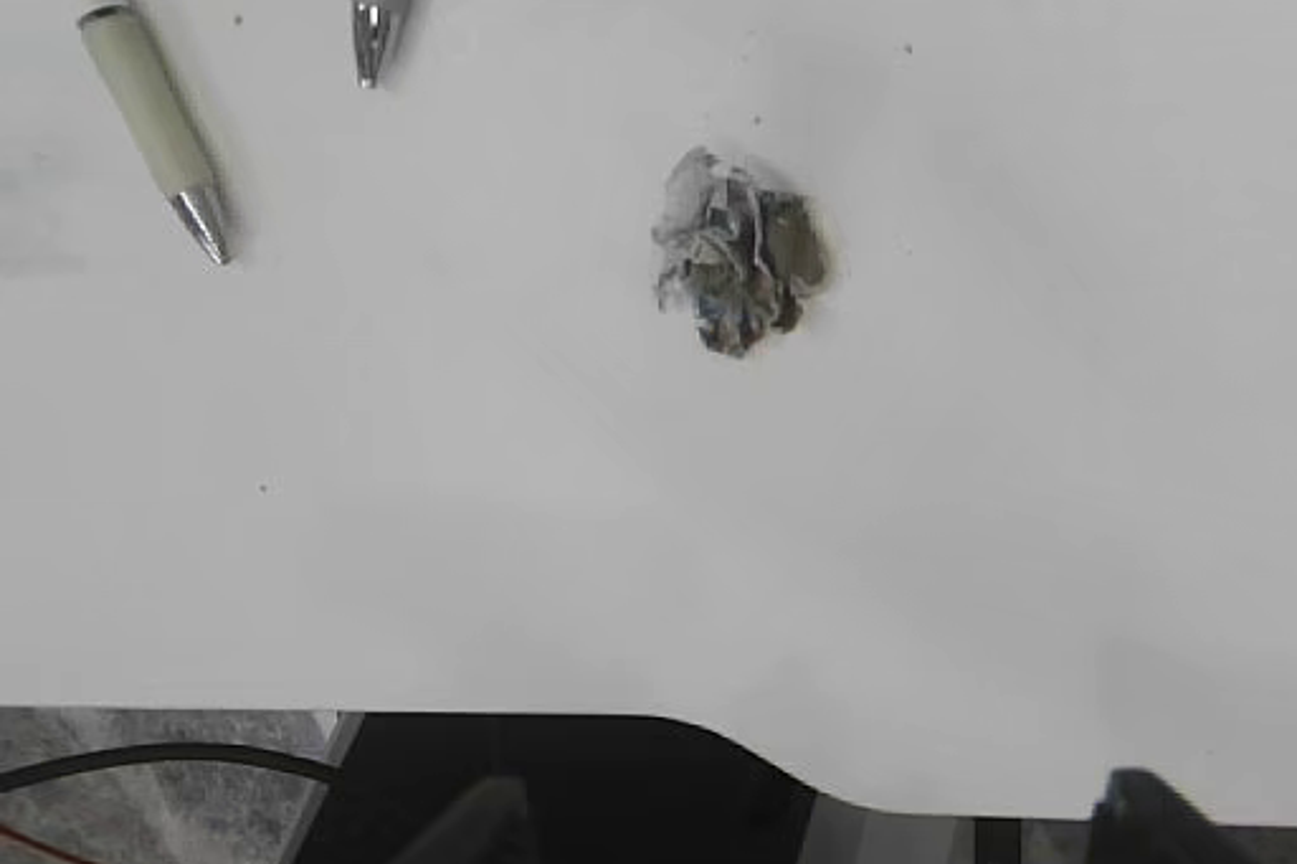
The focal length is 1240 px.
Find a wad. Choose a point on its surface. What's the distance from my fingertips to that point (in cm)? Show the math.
Where the fingertips would meet: pixel (803, 810), depth ≈ 12.1 cm
Wad: pixel (738, 252), depth ≈ 24.5 cm
Forward = object depth - fingertip depth = 24.5 - 12.1 = 12.4 cm
Right of the fingertips ≈ -1.4 cm
Down from the fingertips ≈ -8.4 cm
Distance = √(forward² + right² + down²) = √(12.4² + (-1.4)² + (-8.4)²) = 15.0 cm
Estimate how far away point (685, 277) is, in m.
0.258
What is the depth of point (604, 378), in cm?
28.1
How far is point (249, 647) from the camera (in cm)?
31.5
